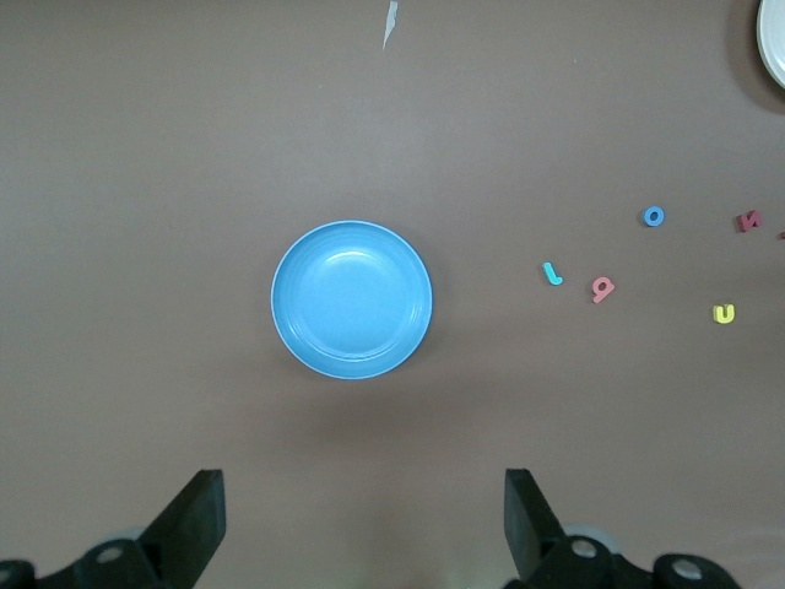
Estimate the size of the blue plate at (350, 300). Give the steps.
Physical size ≈ 19.6 cm
Edges: (271, 300), (431, 300)
Size in the image = 431 - 271 = 160 px
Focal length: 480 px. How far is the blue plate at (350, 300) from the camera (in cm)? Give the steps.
Depth = focal length · physical size / size in the image = 480 · 19.6 / 160 = 58.8 cm
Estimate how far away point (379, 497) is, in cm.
64.8
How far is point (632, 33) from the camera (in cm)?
56.8
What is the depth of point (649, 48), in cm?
57.2
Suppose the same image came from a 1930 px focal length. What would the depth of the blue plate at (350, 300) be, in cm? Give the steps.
Depth = focal length · physical size / size in the image = 1930 · 19.6 / 160 = 236.4 cm
